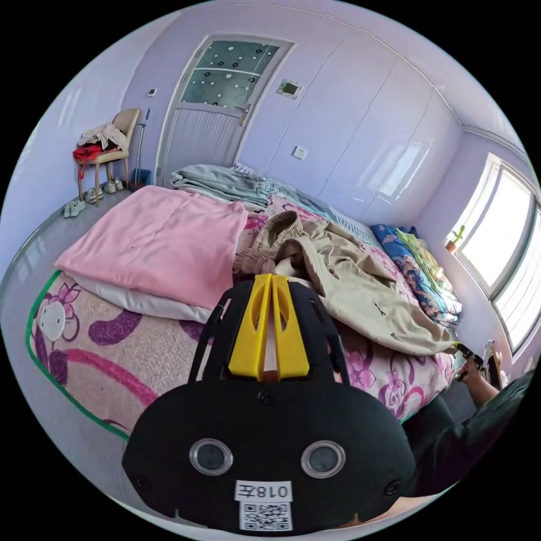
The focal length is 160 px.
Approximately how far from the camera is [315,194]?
1.348 m

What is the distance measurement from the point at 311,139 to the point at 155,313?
154.3 centimetres

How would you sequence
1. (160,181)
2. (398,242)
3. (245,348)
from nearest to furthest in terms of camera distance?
(245,348), (398,242), (160,181)

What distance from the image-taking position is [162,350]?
0.146 meters

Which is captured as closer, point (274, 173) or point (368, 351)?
point (368, 351)

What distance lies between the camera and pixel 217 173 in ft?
1.443

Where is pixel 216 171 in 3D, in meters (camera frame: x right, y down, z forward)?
(-0.188, -0.343, 0.441)

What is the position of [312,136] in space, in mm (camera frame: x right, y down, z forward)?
(330, -1166, 1001)

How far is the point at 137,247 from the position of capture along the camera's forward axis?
0.611 feet

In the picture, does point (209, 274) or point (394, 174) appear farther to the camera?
point (394, 174)

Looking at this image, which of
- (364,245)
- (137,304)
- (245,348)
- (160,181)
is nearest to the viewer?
(245,348)

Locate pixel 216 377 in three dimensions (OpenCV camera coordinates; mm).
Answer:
(-24, 43, 56)

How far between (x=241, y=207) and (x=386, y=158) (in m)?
1.607

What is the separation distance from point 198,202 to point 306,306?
1.214ft

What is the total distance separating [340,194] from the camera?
1326 millimetres

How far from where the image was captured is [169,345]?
0.155 m

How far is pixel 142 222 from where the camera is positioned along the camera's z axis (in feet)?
0.731

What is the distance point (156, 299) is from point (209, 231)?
0.172 meters

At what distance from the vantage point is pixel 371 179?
1.189 meters

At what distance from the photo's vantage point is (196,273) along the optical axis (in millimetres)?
222

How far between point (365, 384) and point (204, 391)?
1.044ft

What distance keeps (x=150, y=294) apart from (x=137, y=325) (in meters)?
0.045

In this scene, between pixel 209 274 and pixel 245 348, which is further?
pixel 209 274
